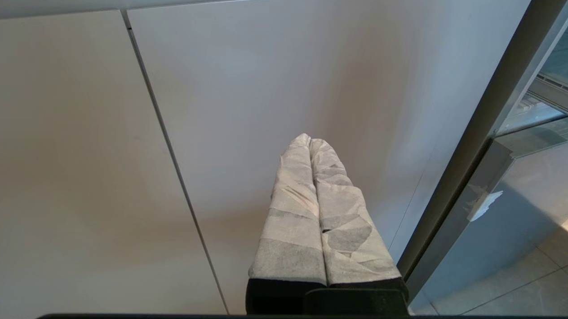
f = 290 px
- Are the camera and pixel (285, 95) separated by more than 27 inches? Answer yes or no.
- no
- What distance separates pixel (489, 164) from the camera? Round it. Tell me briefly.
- Approximately 24 inches.
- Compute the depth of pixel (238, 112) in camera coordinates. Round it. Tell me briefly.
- The depth is 14 inches.
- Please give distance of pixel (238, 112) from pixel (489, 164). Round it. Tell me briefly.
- Close to 21 inches.
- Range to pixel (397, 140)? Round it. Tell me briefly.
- Approximately 21 inches.
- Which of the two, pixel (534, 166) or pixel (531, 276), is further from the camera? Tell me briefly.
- It's pixel (531, 276).
